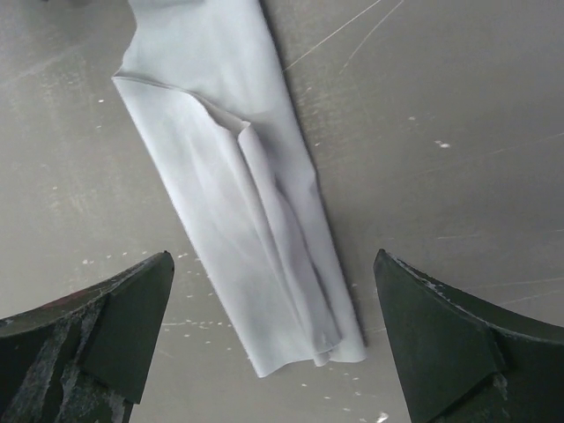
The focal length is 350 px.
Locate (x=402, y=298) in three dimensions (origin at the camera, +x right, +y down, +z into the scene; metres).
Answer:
(0.042, 0.029, 0.119)

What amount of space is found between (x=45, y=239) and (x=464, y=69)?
0.285m

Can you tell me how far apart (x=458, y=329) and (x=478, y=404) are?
1.6 cm

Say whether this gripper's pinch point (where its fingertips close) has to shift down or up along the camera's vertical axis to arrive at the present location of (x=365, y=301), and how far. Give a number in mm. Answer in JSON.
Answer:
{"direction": "down", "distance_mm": 28}

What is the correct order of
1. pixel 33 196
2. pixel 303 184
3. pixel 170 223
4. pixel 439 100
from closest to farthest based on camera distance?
1. pixel 439 100
2. pixel 303 184
3. pixel 170 223
4. pixel 33 196

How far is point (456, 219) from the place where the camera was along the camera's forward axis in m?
0.168

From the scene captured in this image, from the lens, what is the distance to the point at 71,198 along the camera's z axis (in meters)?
0.235

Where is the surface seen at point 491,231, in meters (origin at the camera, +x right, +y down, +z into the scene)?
(0.101, 0.008, 0.165)

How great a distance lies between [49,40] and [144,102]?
0.256 ft

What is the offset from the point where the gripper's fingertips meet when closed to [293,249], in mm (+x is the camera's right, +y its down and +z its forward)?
(10, 0, 44)

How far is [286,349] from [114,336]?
0.134 meters

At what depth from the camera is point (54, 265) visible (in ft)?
0.829

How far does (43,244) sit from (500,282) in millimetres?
295

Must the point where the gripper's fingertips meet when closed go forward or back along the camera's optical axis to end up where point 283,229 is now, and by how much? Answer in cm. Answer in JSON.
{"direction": "forward", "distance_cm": 4.2}

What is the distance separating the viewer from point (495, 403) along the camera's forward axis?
70mm

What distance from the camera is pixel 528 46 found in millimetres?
146

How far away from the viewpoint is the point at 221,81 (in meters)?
0.186

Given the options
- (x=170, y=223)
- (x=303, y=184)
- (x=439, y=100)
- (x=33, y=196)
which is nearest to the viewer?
(x=439, y=100)

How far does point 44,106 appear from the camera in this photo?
0.225 m

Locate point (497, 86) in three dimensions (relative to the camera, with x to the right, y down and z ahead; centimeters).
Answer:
(9.6, -5.7, 15.2)

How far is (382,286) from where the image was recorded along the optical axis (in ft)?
0.462

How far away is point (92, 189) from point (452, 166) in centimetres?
21.7

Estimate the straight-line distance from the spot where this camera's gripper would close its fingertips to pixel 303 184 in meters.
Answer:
0.054

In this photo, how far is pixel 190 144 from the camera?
7.82 inches

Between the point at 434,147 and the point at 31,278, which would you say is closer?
the point at 434,147

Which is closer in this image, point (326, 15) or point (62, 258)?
point (326, 15)

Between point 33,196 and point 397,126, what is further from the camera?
point 33,196
